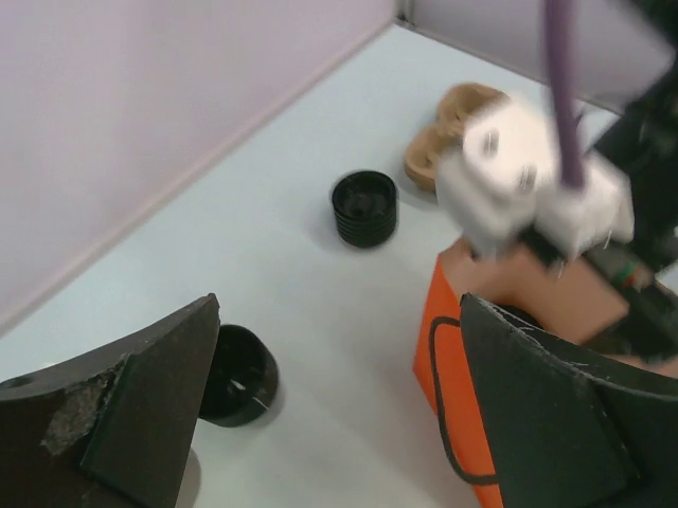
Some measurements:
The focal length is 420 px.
**Question:** Does the camera see point (47, 428) at a greater distance than point (421, 213)?
**Answer:** No.

**Question:** What is the distance between the camera and point (377, 214)?
**Answer:** Approximately 54.6 cm.

**Question:** Depth to point (139, 302), please.
**Answer:** Approximately 58.3 cm.

